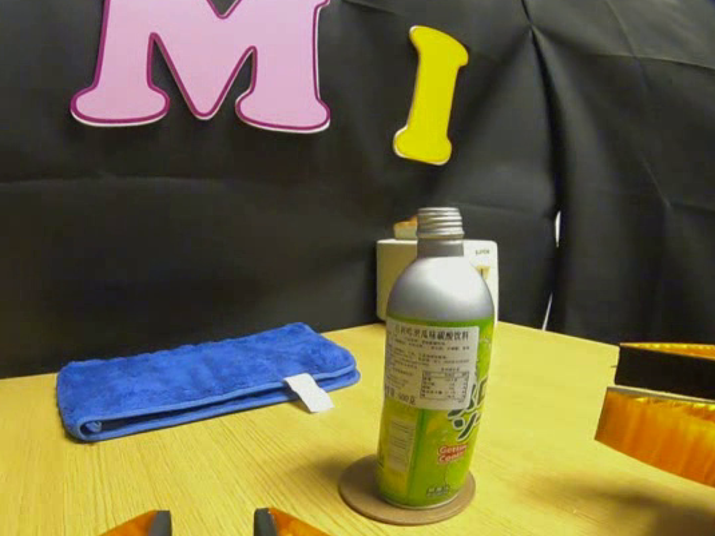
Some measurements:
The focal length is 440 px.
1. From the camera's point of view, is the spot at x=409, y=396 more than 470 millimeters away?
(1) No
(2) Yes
(1)
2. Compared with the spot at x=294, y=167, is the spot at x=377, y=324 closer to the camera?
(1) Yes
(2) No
(2)
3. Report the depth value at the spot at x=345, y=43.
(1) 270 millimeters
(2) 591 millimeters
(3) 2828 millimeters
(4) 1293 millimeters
(2)
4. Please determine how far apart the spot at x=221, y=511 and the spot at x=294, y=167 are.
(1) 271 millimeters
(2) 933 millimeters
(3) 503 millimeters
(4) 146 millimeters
(3)
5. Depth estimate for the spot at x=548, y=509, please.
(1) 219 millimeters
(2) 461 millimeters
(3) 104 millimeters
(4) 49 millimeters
(1)
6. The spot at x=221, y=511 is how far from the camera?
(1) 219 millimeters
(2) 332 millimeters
(1)
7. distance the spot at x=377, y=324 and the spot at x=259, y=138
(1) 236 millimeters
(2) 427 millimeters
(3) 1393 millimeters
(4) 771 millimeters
(2)
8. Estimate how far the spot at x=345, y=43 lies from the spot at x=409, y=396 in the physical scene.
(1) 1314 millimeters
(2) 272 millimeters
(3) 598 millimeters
(3)
